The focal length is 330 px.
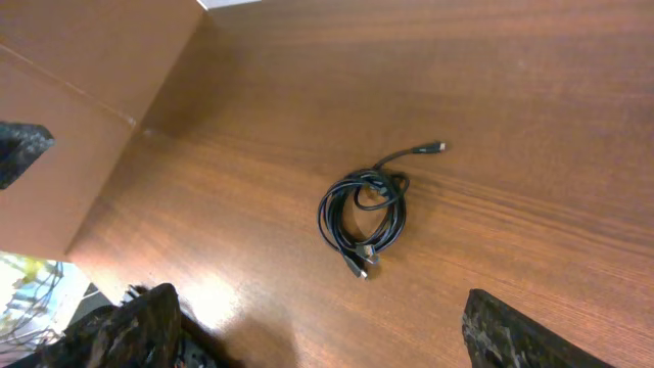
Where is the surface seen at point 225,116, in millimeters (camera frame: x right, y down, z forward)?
(-221, -151, 743)

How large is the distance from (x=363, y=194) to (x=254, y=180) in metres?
0.224

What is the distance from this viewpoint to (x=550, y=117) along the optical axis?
0.409 metres

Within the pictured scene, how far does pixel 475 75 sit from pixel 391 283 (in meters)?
0.322

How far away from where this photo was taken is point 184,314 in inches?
22.45

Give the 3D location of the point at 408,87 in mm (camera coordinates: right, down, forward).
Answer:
(135, -154, 531)

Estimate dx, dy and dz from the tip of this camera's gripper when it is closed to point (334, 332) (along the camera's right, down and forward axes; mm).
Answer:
(14, 161, 338)

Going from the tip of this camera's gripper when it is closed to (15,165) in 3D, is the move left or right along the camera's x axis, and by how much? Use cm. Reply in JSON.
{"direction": "left", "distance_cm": 26.2}

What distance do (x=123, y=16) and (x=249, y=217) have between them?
0.654 meters

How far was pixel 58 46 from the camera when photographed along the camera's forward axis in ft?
2.435

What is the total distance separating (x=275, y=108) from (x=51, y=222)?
0.639 meters

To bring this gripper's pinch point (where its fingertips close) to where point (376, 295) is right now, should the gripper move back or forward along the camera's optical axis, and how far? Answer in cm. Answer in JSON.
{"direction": "forward", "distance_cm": 33.0}

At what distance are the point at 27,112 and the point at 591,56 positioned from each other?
104.0 cm

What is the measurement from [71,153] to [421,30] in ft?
2.768

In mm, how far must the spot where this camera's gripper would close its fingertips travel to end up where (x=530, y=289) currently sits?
346

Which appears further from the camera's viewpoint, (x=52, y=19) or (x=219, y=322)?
(x=52, y=19)

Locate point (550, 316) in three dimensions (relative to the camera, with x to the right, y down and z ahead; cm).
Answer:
(23.0, 13.5, 33.3)

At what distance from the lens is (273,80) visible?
2.328 ft

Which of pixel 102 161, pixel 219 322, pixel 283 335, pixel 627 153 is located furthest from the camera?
pixel 102 161

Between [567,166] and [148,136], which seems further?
[148,136]

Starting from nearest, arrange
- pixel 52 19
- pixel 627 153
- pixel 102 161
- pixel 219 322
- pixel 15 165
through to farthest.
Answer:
pixel 15 165
pixel 627 153
pixel 219 322
pixel 52 19
pixel 102 161

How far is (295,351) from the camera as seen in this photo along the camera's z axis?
447 mm

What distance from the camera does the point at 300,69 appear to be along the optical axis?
68.1cm

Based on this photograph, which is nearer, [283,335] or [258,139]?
[283,335]

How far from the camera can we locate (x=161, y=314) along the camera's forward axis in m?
0.085

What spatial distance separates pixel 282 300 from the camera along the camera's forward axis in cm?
48.8

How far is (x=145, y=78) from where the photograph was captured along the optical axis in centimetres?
89.9
